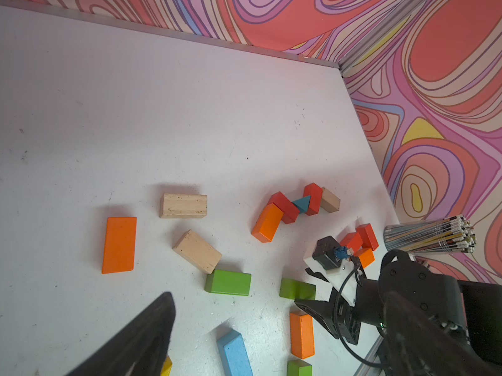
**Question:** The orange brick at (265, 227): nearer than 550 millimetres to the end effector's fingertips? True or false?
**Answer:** true

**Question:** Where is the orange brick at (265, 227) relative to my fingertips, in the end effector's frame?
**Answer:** left 18 millimetres, then down 139 millimetres, then forward 231 millimetres

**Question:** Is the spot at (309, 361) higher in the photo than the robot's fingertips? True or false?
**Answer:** false

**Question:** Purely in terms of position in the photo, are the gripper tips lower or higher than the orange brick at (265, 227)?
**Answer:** lower

